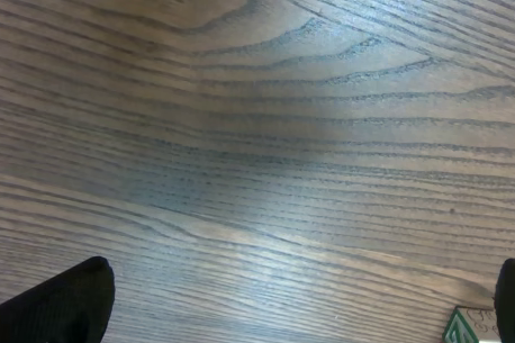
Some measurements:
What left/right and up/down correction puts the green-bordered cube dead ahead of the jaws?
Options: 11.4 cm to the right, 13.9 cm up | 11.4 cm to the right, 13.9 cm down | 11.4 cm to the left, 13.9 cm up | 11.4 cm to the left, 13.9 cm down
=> 11.4 cm to the right, 13.9 cm down
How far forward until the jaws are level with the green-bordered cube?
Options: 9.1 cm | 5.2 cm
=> 9.1 cm
